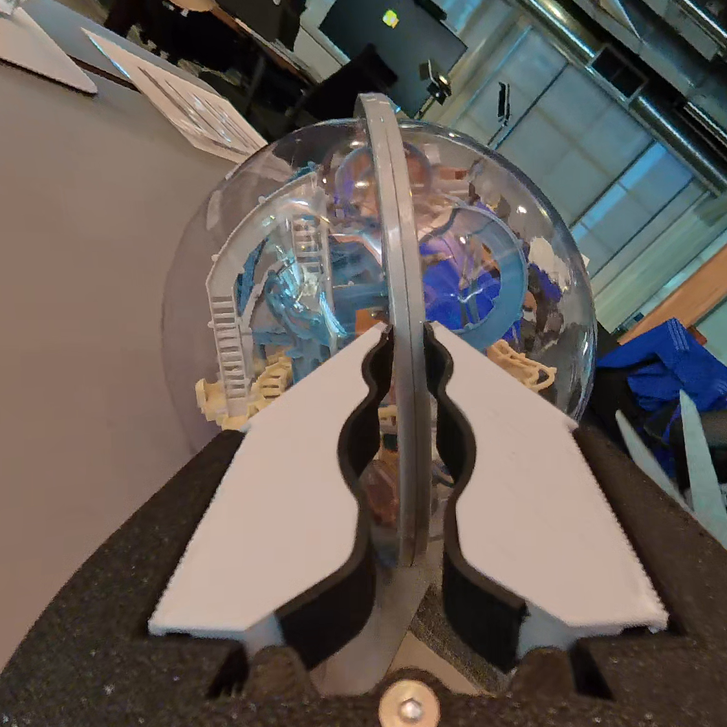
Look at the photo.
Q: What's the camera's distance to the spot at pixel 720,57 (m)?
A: The spot at pixel 720,57 sits about 4.115 m away.
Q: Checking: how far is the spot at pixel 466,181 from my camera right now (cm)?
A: Close to 17.3 cm.
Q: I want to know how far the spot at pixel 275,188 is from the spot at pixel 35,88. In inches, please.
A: Close to 16.3 in.
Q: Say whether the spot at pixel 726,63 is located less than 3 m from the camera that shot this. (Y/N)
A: N.
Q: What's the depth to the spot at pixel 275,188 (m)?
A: Approximately 0.172 m.
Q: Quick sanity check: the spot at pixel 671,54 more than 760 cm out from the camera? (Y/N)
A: N.
